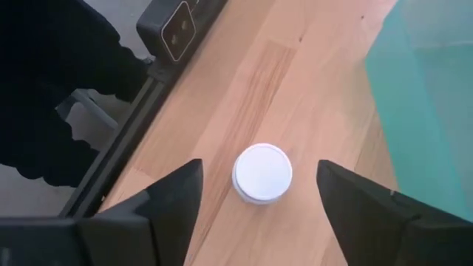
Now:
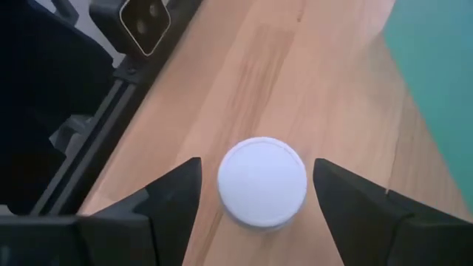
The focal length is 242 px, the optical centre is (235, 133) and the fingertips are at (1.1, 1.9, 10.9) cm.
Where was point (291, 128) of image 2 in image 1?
[284, 133]
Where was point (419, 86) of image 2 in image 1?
[384, 107]
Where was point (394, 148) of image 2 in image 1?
[358, 154]
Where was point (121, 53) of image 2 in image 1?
[153, 55]
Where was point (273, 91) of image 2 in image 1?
[273, 100]
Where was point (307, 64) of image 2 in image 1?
[303, 79]
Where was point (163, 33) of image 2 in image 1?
[189, 42]
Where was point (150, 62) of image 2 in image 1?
[176, 65]
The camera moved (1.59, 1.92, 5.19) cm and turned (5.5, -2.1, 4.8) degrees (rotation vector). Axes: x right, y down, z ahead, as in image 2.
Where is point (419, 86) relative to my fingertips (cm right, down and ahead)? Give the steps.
Same point in image 1: (384, 107)
Lens distortion: small
Corrected for the turn = (384, 107) rotated by (-5.5, 2.1, -4.8) degrees = (393, 117)
Disparity in y = 117 - 86 = 31 px
Pixels from centre = 117 - 133 = -16 px
Depth = (focal length * move down - pixels from centre * move ahead) / disparity = (242 * 1.92 - (-16) * 5.19) / 31 = (464.64 - (-83.04)) / 31 = 547.68 / 31 = 17.7 cm
Right of the camera ~ 13.6 cm
Down from the camera ~ -3.5 cm
From the fingertips = (right, down, depth) - fingertips = (13.6, -3.5, 17.7) - (1.1, 1.9, 10.9) = (12.5, -5.4, 6.8) cm
Between the fingers? no
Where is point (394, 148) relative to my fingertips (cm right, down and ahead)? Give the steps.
Same point in image 1: (358, 154)
Lens distortion: small
Corrected for the turn = (358, 154) rotated by (-5.5, 2.1, -4.8) degrees = (373, 167)
Disparity in x = 373 - 394 = -21 px
Pixels from centre = 373 - 235 = 138 px
Depth = (focal length * move right - pixels from centre * move ahead) / disparity = (242 * 1.59 - 138 * 5.19) / (-21) = (384.78 - 716.22) / (-21) = -331.44 / (-21) = 15.8 cm
Right of the camera = (x - centre x) * depth / focal length = (394 - 235) * 15.8 / 242 = 10.4 cm
Down from the camera = (y - centre y) * depth / focal length = (148 - 133) * 15.8 / 242 = 1.0 cm
From the fingertips = (right, down, depth) - fingertips = (10.4, 1.0, 15.8) - (1.1, 1.9, 10.9) = (9.3, -0.9, 4.9) cm
Between the fingers? no
